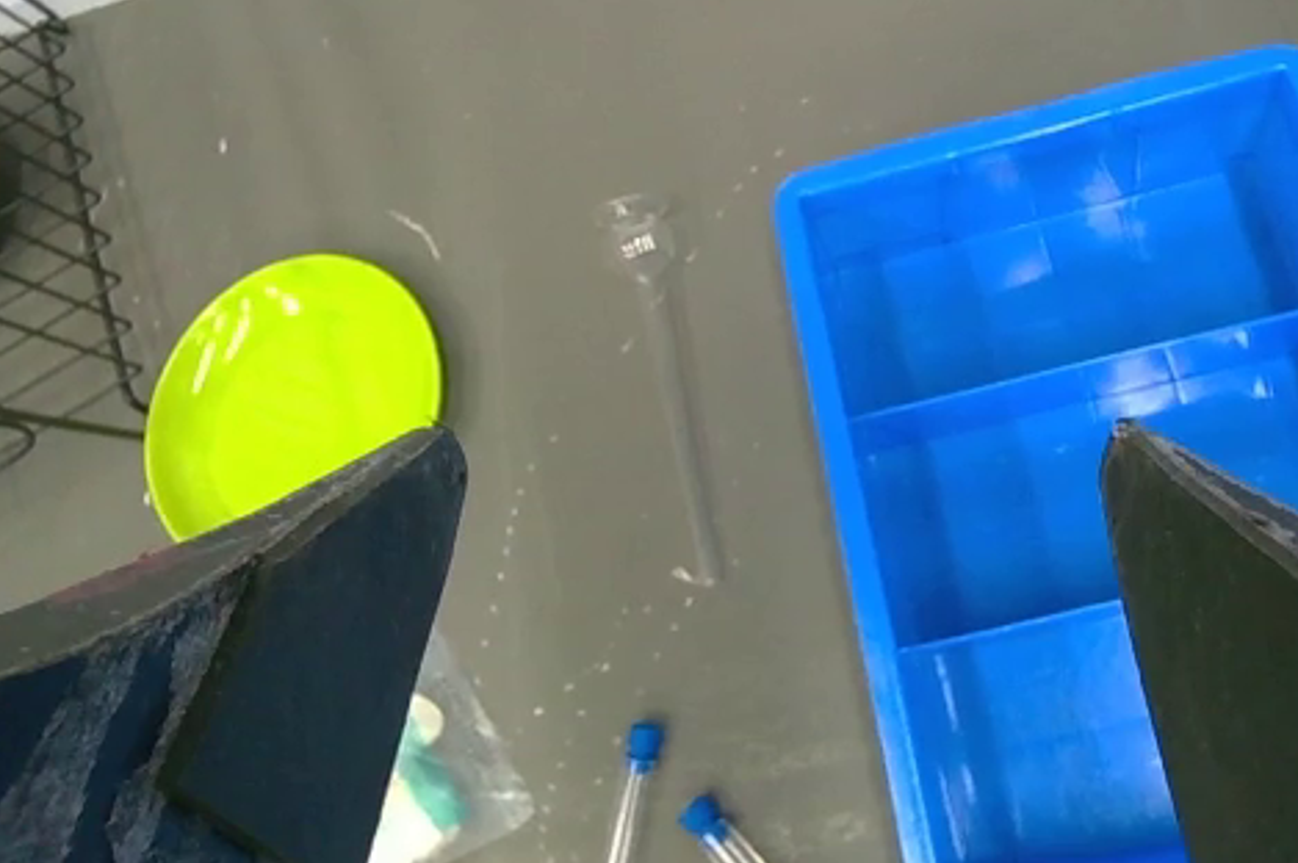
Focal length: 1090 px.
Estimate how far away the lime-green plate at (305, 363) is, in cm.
52.2
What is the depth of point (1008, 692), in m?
0.410
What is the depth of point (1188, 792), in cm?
11.7
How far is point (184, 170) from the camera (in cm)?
57.4
